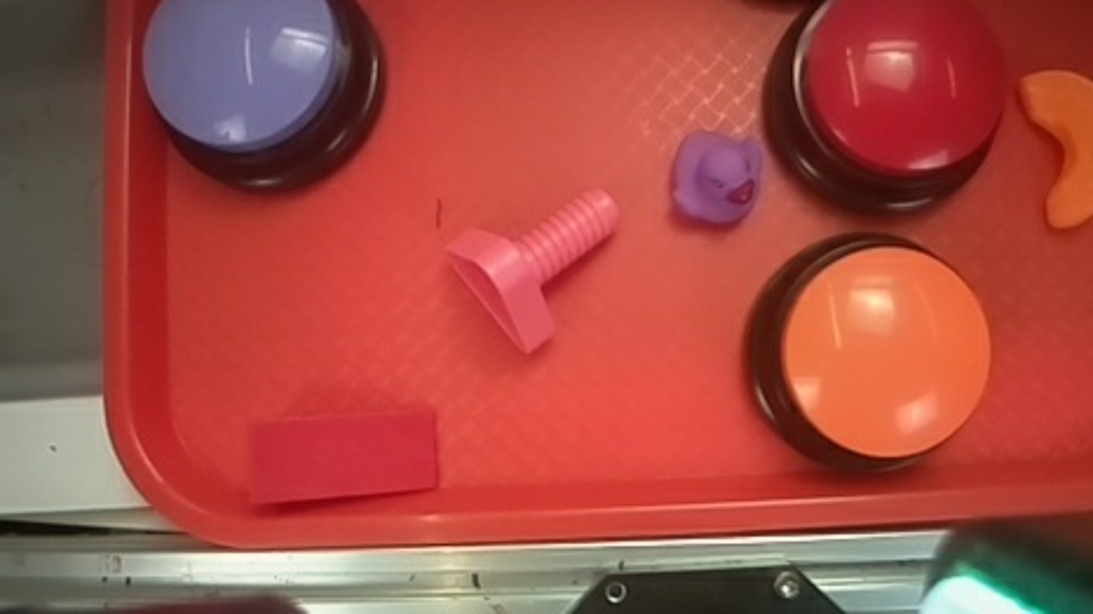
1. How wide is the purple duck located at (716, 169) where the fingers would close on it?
around 32mm
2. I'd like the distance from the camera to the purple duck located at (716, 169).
around 282mm
